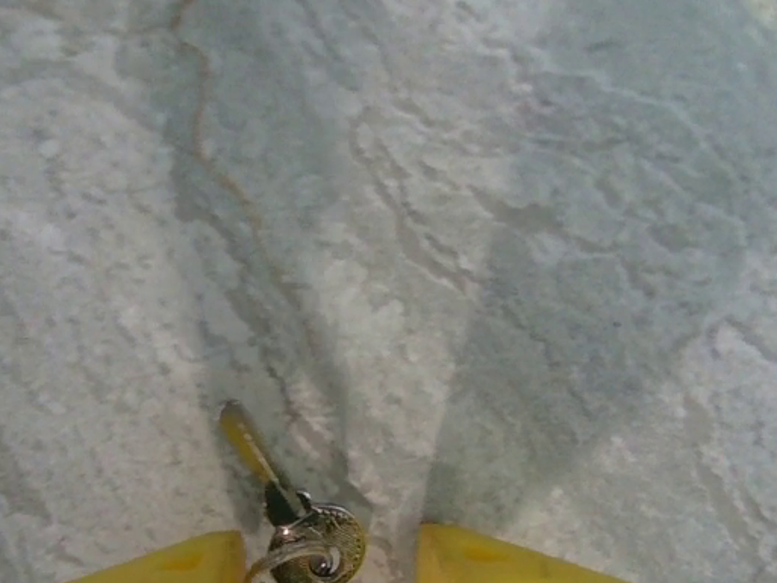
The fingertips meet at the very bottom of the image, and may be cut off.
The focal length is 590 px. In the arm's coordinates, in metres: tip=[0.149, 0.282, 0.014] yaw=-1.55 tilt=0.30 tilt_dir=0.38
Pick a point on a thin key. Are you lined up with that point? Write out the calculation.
Thin key: pixel (279, 492)
Going straight down, the gripper lands at: (332, 557)
Error right in the picture ≈ -0.008 m
Error up in the picture ≈ 0.011 m
Picture right, in the arm's axes = (cos(yaw), sin(yaw)) = (cos(-1.55), sin(-1.55)) = (0.021, -1.000)
Picture up, in the arm's axes = (-sin(yaw), cos(yaw)) = (1.000, 0.021)
Move = error right * picture right + error up * picture up = -0.008 * (0.021, -1.000) + 0.011 * (1.000, 0.021) = (0.011, 0.008) m
Goal = tip + move = (0.149, 0.282) + (0.011, 0.008) = (0.160, 0.290) m
Distance to move = sqrt(0.011^2 + 0.008^2) = 0.014 m
Lined up (within 0.02 m)? 0.014 < 0.02, so yes
